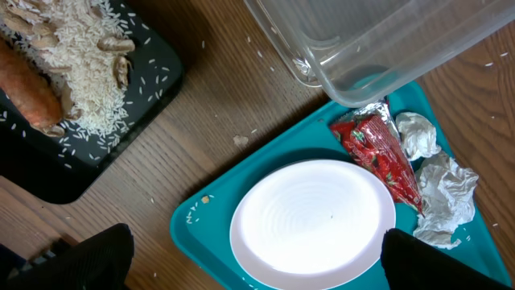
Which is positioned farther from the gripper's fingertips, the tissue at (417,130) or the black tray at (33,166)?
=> the black tray
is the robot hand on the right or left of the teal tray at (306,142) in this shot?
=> left
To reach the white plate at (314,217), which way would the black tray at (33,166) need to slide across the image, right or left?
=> right
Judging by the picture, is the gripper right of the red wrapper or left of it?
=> left
